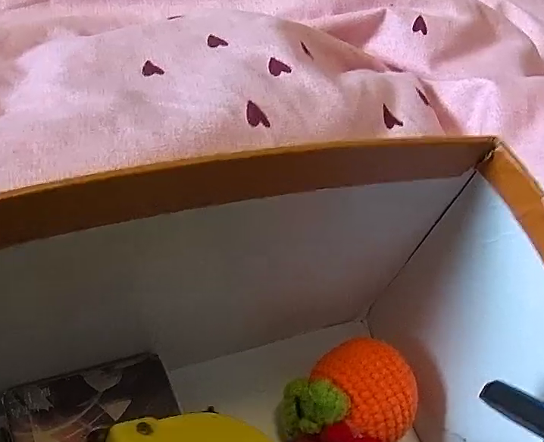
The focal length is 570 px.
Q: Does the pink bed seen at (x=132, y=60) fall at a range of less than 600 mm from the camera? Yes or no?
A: Yes
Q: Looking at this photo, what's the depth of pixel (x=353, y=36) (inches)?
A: 13.9 in
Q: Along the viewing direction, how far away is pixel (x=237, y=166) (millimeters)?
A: 128 mm
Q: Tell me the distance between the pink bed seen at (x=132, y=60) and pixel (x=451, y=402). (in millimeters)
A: 209 mm
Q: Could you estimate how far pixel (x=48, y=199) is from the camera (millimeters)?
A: 110 mm
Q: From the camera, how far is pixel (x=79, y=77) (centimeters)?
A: 24.6 cm
